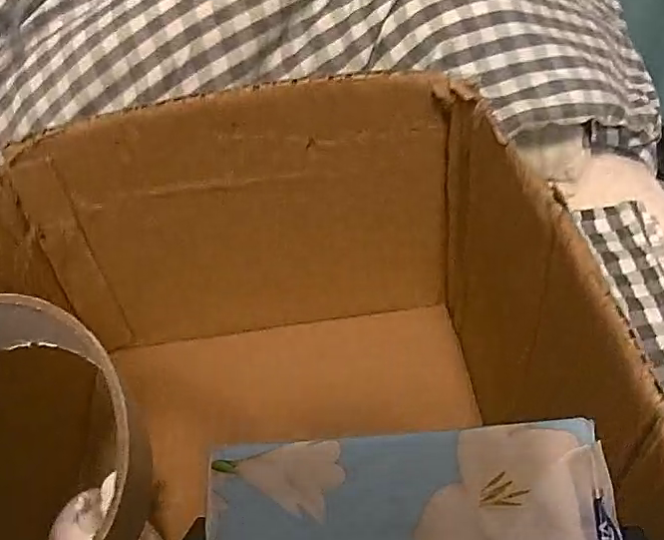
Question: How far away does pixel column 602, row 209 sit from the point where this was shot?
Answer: It's about 37.8 cm away.

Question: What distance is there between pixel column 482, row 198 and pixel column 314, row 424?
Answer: Around 13.7 cm.

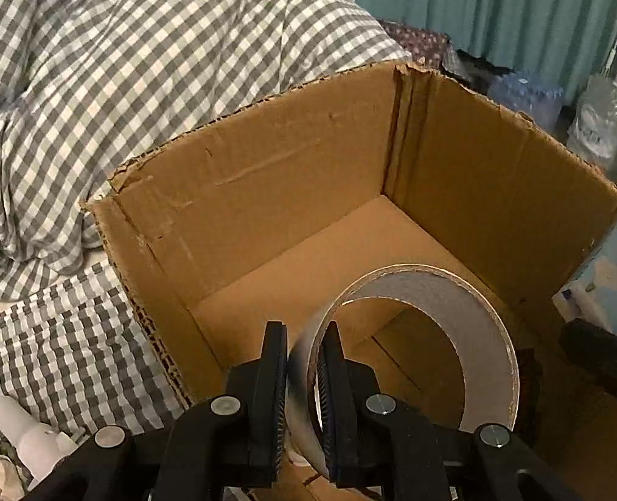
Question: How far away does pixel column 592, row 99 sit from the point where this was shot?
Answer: It's about 112.7 cm away.

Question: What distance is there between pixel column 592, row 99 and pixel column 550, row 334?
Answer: Around 149.3 cm.

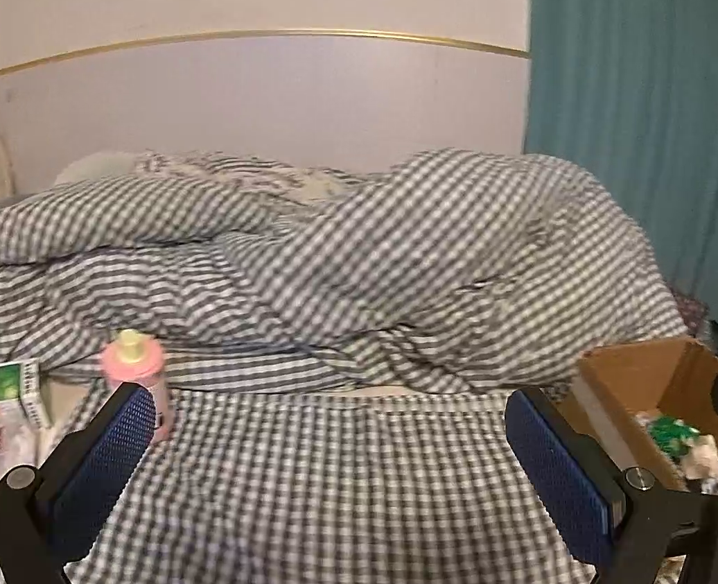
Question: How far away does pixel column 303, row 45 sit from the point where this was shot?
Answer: It's about 114.8 cm away.

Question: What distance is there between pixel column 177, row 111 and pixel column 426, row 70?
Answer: Around 81.1 cm.

